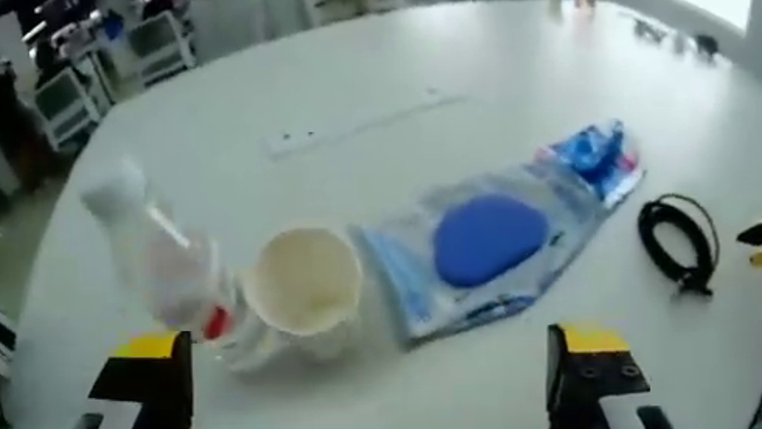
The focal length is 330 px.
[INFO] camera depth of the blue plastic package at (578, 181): 27.4cm
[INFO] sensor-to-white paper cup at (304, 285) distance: 21.5cm
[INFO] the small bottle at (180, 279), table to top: 17.3cm
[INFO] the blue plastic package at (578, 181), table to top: 3.4cm
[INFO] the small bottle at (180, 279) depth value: 14.4cm
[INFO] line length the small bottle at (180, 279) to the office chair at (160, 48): 256.8cm
